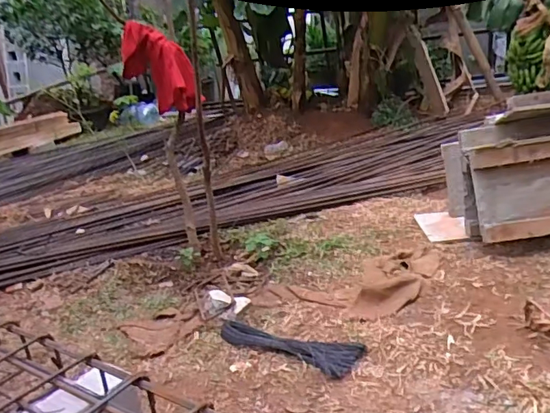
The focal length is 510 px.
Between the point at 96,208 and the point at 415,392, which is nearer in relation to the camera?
the point at 415,392

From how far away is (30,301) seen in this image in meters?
1.592

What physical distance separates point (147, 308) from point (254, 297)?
1.067 feet

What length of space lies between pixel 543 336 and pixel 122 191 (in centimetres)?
209.2

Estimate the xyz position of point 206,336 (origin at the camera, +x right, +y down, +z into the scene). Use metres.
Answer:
(-0.182, 0.347, 1.373)

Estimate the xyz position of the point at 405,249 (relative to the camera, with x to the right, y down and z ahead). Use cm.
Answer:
(42.9, 14.1, 168.6)

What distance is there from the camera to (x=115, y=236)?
1.985m

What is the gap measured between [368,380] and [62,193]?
199.7cm

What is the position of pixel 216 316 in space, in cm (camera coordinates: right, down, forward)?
(-16.4, 30.8, 143.6)

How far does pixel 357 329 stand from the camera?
4.148 feet

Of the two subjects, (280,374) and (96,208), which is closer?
(280,374)

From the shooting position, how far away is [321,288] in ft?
4.960

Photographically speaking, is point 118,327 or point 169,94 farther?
point 169,94

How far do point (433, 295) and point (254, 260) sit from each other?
61.6 centimetres

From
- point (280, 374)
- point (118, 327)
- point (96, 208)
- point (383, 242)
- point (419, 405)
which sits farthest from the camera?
point (96, 208)

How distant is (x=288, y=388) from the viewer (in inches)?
45.14

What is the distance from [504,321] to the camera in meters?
1.175

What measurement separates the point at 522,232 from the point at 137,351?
114.7 centimetres

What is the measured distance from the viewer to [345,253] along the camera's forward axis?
1727 millimetres

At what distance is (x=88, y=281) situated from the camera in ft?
5.582

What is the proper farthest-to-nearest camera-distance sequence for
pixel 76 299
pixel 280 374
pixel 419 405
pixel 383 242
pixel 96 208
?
pixel 96 208, pixel 383 242, pixel 76 299, pixel 280 374, pixel 419 405

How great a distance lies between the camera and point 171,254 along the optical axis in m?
1.848

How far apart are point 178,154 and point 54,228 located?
90.9 centimetres
